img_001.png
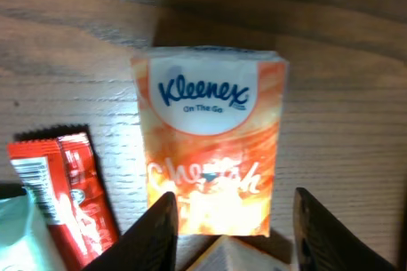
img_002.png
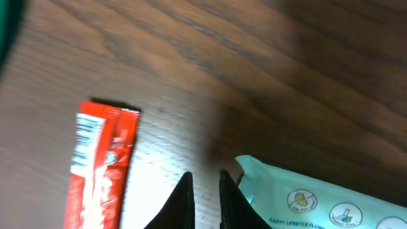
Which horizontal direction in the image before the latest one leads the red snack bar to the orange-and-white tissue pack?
Right.

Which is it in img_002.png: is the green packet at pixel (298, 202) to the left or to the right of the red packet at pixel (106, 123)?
Right.

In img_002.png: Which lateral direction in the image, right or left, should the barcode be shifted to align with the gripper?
Right.

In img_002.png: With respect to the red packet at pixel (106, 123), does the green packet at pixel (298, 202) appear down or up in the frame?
Down.

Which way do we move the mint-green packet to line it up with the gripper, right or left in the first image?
Right.

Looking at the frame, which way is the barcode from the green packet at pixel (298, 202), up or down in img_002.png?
Up.

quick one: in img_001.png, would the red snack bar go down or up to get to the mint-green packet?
Down.

